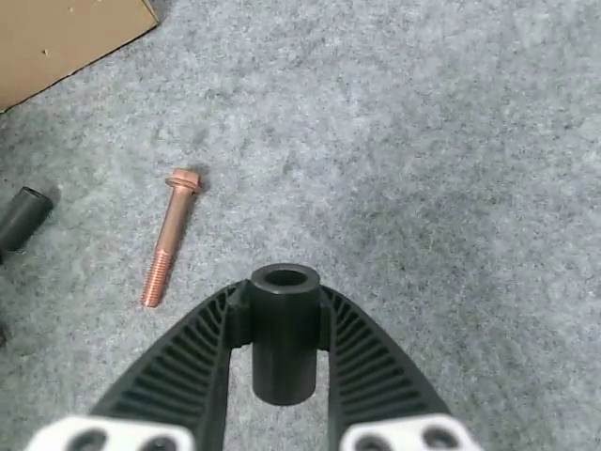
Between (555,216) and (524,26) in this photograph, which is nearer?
(555,216)

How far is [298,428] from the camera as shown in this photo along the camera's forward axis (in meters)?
0.200

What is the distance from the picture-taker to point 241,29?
270 mm

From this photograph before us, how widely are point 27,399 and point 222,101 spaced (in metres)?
0.197

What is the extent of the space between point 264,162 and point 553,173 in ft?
0.499

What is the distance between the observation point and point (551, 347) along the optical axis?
194 mm

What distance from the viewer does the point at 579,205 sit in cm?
20.9

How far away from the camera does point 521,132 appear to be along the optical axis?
22.4 centimetres

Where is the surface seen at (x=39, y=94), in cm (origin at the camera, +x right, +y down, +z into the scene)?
(-17.9, -8.7, 28.1)

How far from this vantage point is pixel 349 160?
23.4 centimetres

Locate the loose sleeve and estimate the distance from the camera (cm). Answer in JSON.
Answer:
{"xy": [21, 214], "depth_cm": 23.9}

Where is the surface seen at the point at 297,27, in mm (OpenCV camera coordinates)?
(-8, -123, 264)

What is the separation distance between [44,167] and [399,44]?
229 mm

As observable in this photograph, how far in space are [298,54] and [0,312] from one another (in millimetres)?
229

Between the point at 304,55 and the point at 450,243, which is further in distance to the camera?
the point at 304,55

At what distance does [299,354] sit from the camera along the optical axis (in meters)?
0.119

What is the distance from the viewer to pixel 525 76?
232mm

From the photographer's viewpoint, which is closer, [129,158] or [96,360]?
[96,360]

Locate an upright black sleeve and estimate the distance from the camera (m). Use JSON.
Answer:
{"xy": [284, 333], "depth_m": 0.115}
